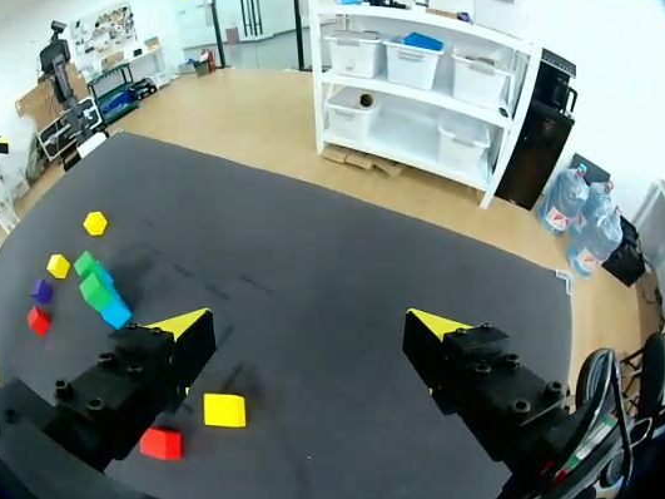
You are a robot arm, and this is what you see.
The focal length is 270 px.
[request] Camera-to-yellow cube at pixel (224,410) range? Reply in plain English.
[reply] The depth is 18 centimetres.
[request] the surface at (501,193) or the surface at (144,26) nearer to camera
Reply in plain English.
[reply] The surface at (501,193) is the nearer one.
[request] Of the surface at (403,385) and the surface at (442,199), which is a longer way from the camera? Reply in plain English.
[reply] It would be the surface at (442,199).
[request] Tell me the distance from the viewpoint to the surface at (376,196). Reply in plain English.
[reply] Somewhere near 147 centimetres.
[request] The surface at (501,193) to the yellow cube at pixel (224,410), how far? Reply in plain English.
[reply] Somewhere around 179 centimetres.
[request] Tell me the distance from the viewpoint to the surface at (170,30). Reply in plain English.
[reply] The surface at (170,30) sits about 267 centimetres away.
[request] From where this photo was taken, how far away is the surface at (367,131)? Reply in plain English.
[reply] Depth: 148 centimetres.
[request] What distance is there between the surface at (376,196) and the surface at (442,199)? Reply in plain English.
[reply] Around 40 centimetres.
